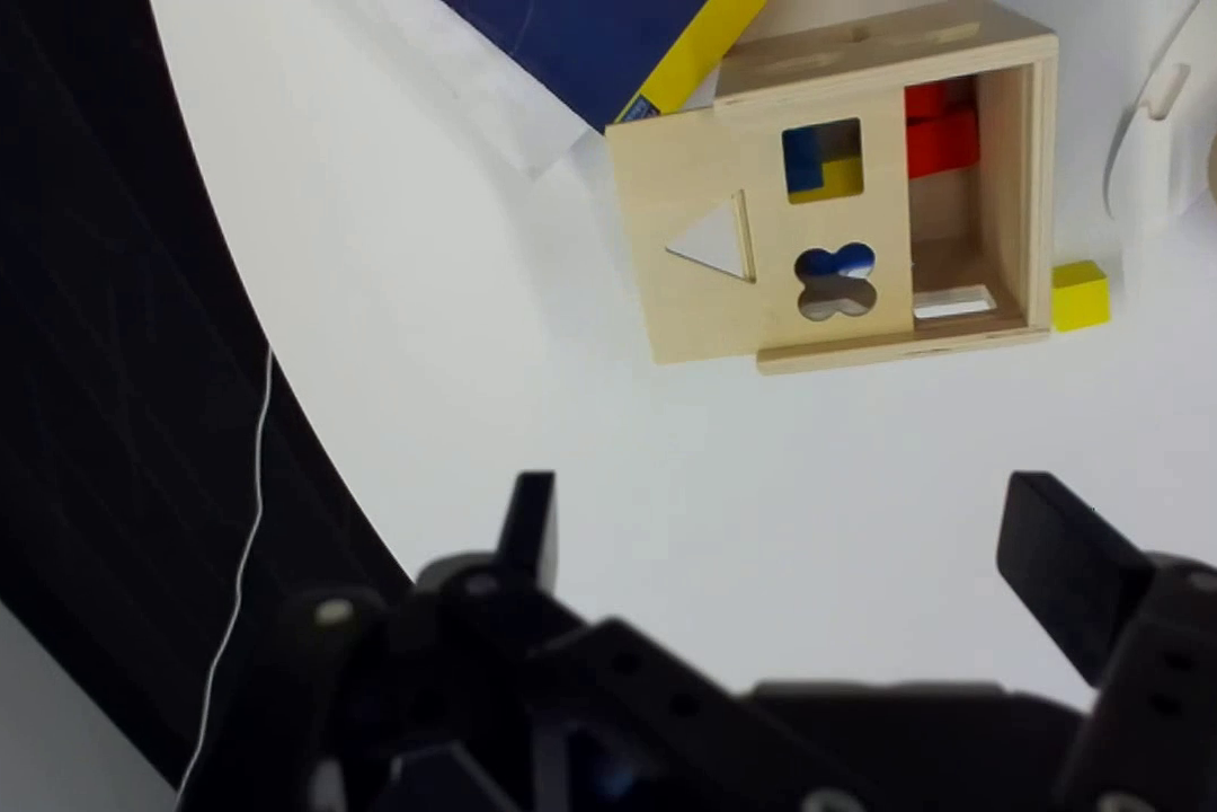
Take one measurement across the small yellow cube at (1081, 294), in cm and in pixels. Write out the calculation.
Physical size ≈ 4.1 cm
Edges: (1081, 262), (1081, 328)
Size in the image = 328 - 262 = 66 px
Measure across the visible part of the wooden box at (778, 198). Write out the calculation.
Physical size ≈ 19.7 cm
Edges: (625, 219), (1052, 163)
Size in the image = √((1052 - 625)² + (219 - 163)²) = 431 px
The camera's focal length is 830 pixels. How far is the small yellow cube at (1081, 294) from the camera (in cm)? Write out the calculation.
Distance = focal length × physical size / size in the image = 830 × 4.1 / 66 = 51.6 cm
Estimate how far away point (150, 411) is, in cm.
172.0
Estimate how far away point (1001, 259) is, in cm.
43.7
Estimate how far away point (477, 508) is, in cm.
68.7
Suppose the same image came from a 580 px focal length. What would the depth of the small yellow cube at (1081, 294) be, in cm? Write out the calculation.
Distance = focal length × physical size / size in the image = 580 × 4.1 / 66 = 36.0 cm
